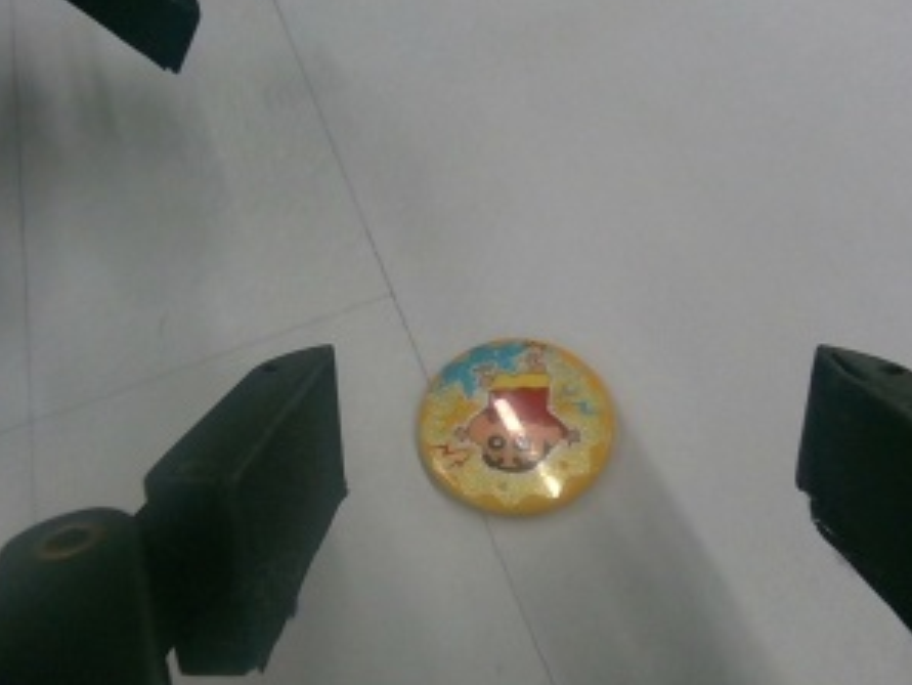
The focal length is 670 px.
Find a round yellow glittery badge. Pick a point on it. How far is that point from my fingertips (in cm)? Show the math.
Where the fingertips would meet: at (564, 388), depth ≈ 11.2 cm
Round yellow glittery badge: at (514, 419), depth ≈ 14.7 cm
Ahead = object depth - fingertip depth = 14.7 - 11.2 = 3.5 cm
Right of the fingertips ≈ -0.8 cm
Down from the fingertips ≈ 0.9 cm
Total distance = √(ahead² + right² + down²) = √(3.5² + (-0.8)² + 0.9²) = 3.7 cm
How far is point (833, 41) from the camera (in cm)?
22.1
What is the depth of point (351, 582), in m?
0.137
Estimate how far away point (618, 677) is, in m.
0.125
